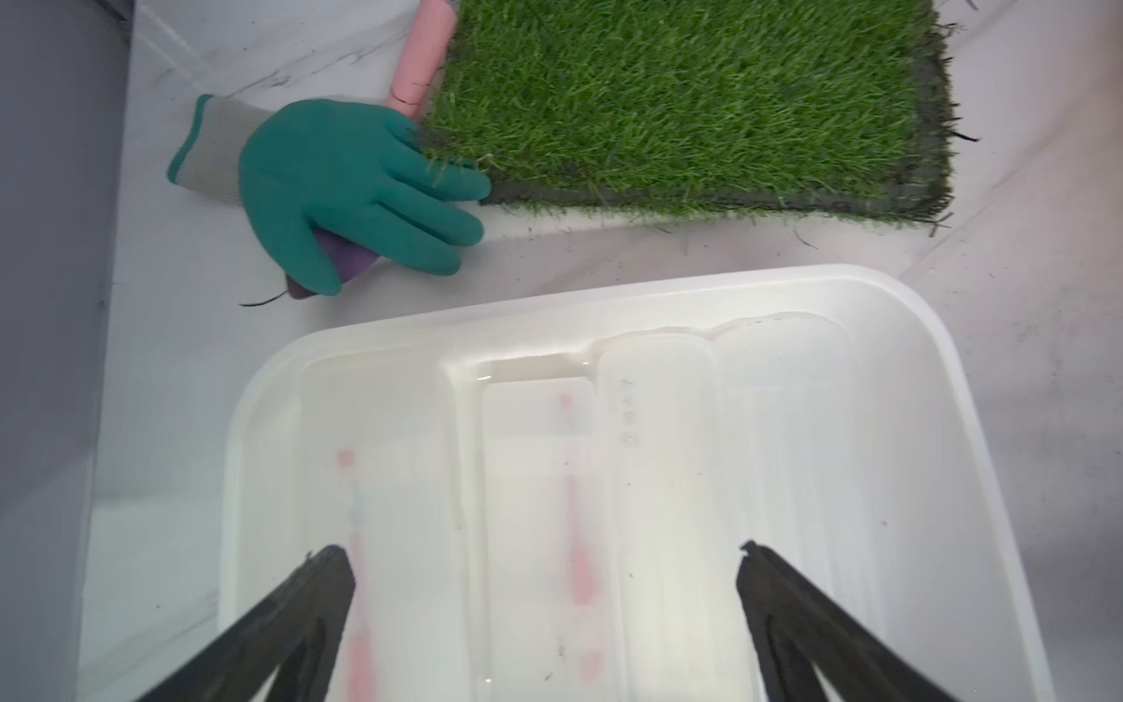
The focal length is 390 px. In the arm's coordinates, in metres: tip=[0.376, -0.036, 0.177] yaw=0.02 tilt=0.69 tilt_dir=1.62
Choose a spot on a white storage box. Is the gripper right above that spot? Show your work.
White storage box: at (540, 457)
Where the gripper would land: (557, 496)
Offset right in the picture ≈ -0.010 m
Offset up in the picture ≈ 0.020 m
Picture right, in the arm's axes = (cos(yaw), sin(yaw)) = (cos(0.02), sin(0.02)) = (1.000, 0.020)
Picture up, in the arm's axes = (-sin(yaw), cos(yaw)) = (-0.020, 1.000)
Move = offset right × picture right + offset up × picture up = -0.010 × (1.000, 0.020) + 0.020 × (-0.020, 1.000) = (-0.010, 0.020) m
Goal = tip + move = (0.376, -0.036) + (-0.010, 0.020) = (0.366, -0.016) m
Distance to move = √((-0.010)² + 0.020²) = 0.022 m
Lined up (within 0.02 m)? 0.022 ≥ 0.02, so no
